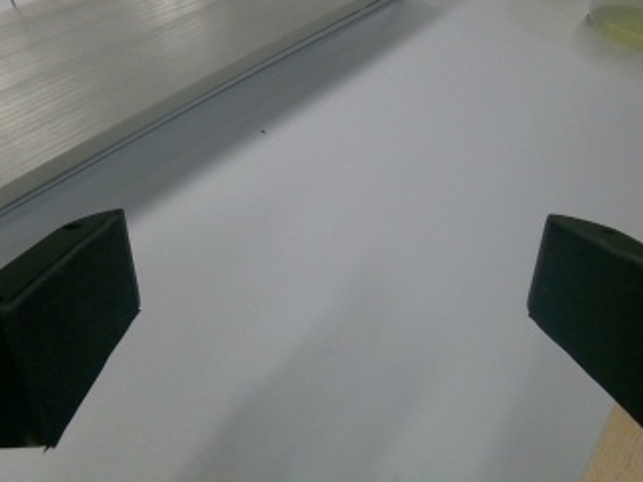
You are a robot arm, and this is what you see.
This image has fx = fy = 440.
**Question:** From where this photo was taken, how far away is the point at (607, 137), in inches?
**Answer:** Approx. 10.2 in.

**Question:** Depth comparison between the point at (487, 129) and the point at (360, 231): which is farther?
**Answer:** The point at (487, 129).

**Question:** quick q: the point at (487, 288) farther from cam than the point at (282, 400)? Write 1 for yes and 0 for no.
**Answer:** 1

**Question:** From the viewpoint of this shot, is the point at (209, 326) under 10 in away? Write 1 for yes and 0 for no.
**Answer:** 1

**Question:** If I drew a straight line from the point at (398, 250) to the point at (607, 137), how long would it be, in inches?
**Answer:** Approx. 6.3 in.

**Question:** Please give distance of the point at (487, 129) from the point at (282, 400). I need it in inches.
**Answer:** Approx. 7.6 in.

